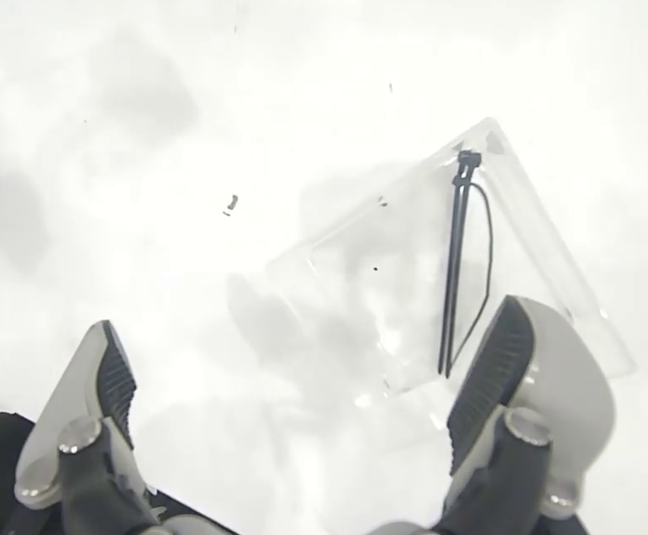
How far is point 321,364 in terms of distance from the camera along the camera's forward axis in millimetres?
193

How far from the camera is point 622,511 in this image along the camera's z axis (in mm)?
167

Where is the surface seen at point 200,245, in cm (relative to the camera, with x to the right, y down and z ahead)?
(-6.7, -1.1, 19.9)

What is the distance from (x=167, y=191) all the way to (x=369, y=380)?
145mm

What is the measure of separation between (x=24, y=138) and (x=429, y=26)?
0.745 feet

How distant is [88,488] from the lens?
6.7 centimetres

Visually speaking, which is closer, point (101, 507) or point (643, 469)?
point (101, 507)

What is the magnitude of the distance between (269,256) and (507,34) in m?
0.131

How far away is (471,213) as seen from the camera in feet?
0.541

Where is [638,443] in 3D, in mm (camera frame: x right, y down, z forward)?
(131, 75, 162)

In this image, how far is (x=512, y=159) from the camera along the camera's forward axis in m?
0.159

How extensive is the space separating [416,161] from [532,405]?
0.116 m

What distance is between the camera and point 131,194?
204 mm

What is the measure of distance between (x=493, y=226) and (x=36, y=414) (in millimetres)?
328

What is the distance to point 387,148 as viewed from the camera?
0.169 m

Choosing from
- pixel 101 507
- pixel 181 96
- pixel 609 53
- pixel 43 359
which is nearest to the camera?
pixel 101 507

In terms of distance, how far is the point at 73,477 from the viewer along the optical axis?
0.226ft

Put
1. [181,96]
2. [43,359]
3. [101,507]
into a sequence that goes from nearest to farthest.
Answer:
[101,507] < [181,96] < [43,359]

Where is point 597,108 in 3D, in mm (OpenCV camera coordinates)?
(98, -57, 150)

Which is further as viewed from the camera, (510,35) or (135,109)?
(135,109)

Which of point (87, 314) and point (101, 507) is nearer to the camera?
point (101, 507)

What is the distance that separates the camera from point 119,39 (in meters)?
0.192

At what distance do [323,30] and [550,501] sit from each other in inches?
7.08
